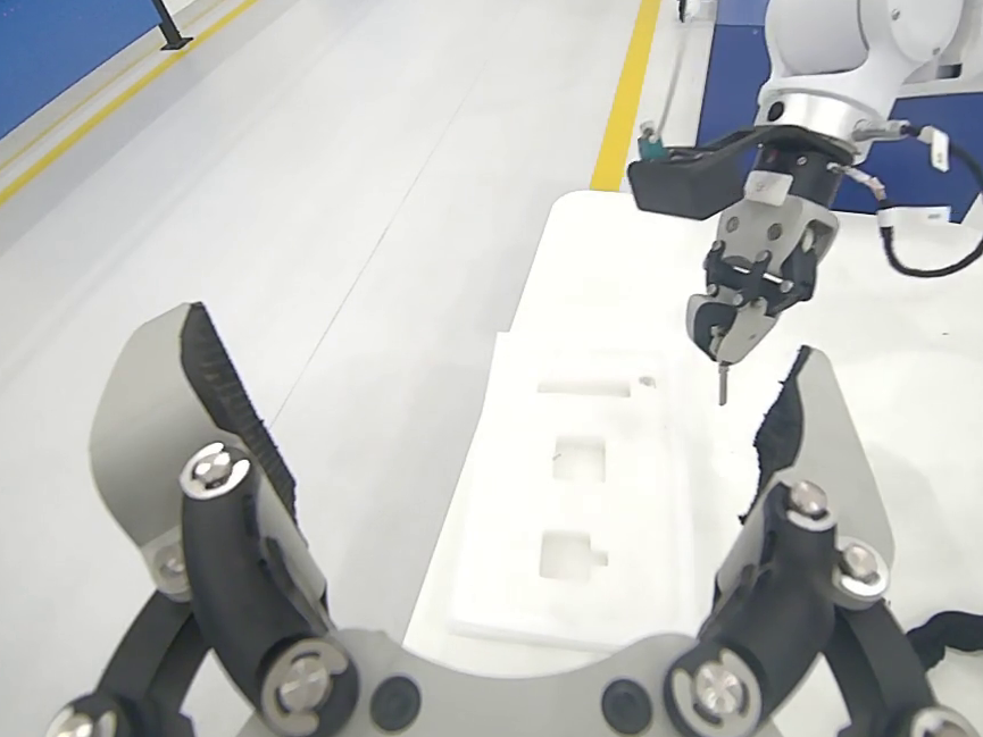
check: width of the white moulded foam tray < 10 in? True or false?

True

The length of the white moulded foam tray is what? Give it in inches.

11.4 in

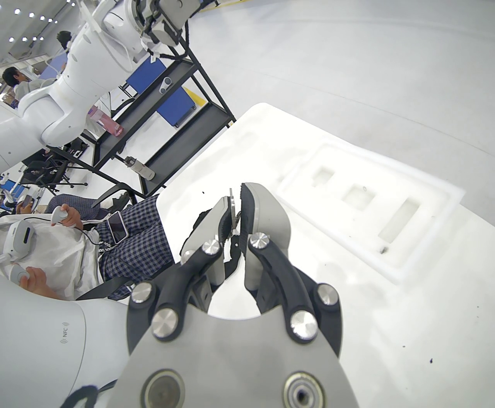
The length of the white foam tray is what? Give it in inches.

12.2 in

